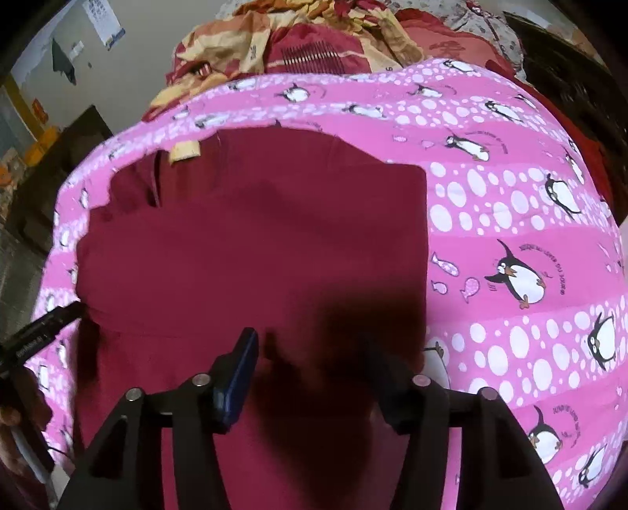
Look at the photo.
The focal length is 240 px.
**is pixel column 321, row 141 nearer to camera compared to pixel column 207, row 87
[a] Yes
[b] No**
a

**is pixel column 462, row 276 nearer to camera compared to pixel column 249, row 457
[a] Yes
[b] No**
b

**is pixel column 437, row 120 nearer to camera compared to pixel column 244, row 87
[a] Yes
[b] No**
a

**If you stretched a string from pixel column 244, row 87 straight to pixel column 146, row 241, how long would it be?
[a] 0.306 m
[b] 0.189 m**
a

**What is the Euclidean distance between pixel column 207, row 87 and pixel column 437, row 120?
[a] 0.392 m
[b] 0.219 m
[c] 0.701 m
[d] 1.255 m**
a

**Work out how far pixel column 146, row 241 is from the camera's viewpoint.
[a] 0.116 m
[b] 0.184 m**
b

